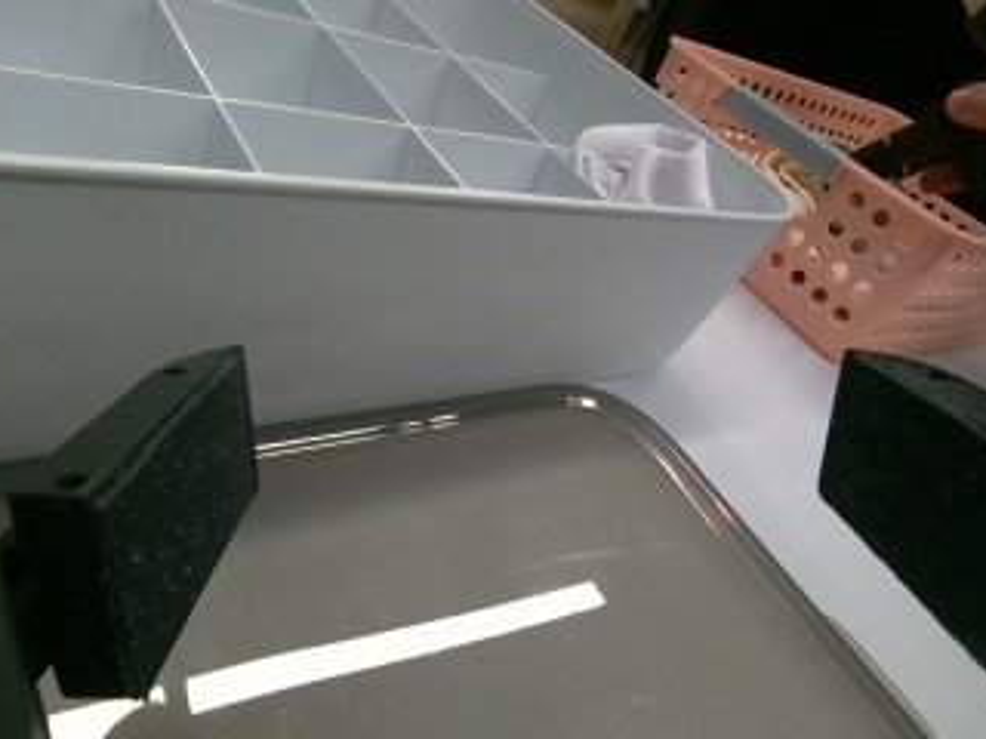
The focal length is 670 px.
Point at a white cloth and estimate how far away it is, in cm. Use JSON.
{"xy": [642, 161], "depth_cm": 25.0}
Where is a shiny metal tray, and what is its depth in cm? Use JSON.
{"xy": [497, 577], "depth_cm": 16.6}
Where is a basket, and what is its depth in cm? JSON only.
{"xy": [885, 272], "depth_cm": 31.3}
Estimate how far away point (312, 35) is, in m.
0.26
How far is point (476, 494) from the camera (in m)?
0.18
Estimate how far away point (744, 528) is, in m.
0.21
